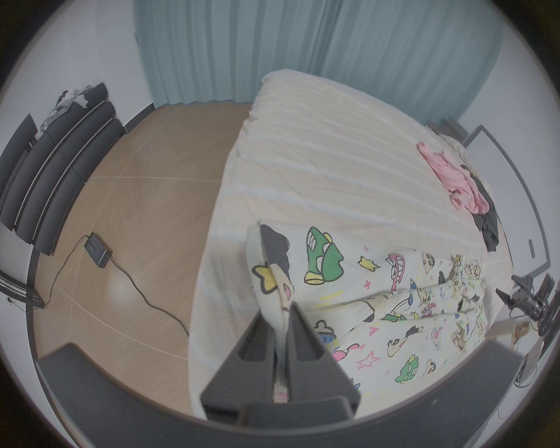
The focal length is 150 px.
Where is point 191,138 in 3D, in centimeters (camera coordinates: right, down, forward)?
(-62.6, -62.0, 90.6)

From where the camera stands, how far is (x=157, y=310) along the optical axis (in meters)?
0.45

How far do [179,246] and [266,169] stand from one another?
0.55 m

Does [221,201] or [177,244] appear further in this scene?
[177,244]

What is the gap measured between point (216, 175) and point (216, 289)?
0.75 metres

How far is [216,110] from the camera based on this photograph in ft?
3.74

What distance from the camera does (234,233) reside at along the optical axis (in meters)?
0.19

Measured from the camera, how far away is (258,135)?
0.982 ft

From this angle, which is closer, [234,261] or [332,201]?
[234,261]

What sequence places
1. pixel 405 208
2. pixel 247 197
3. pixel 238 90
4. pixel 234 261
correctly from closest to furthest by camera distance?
1. pixel 234 261
2. pixel 247 197
3. pixel 405 208
4. pixel 238 90

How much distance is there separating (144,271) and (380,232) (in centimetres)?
81.3

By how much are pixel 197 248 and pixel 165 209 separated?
0.28 metres

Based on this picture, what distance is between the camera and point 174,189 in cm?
69.4

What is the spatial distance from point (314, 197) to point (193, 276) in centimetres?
55.3

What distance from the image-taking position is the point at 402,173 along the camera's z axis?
1.052 feet

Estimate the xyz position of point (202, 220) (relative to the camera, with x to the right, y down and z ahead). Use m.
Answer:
(-0.346, -0.020, 0.646)

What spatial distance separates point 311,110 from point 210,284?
0.52 m

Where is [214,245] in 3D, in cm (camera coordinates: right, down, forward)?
(-8.3, 2.7, 18.5)

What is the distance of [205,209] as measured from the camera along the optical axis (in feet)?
2.20

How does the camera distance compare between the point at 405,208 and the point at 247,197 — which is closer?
the point at 247,197

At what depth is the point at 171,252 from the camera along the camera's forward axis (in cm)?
55.8

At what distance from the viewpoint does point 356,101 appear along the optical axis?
56.2 cm

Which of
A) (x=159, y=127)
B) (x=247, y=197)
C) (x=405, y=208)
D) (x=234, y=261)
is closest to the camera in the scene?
(x=234, y=261)
